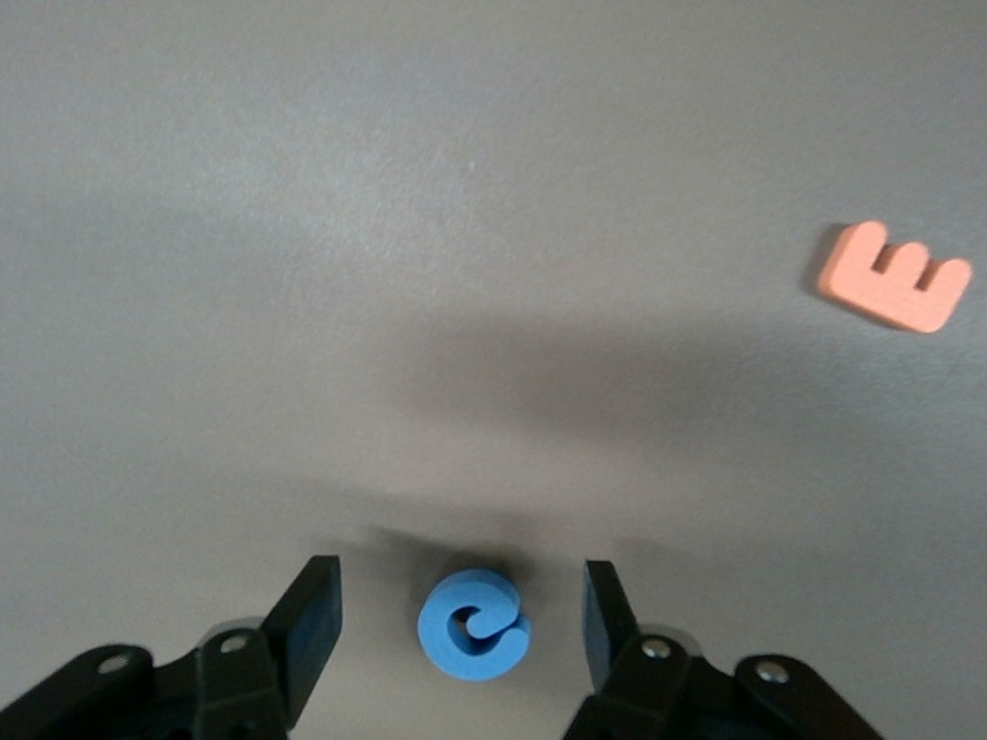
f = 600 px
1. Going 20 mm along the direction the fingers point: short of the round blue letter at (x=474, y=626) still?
no
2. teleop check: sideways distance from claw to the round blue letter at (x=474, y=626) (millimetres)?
Should be 3 mm to the right.
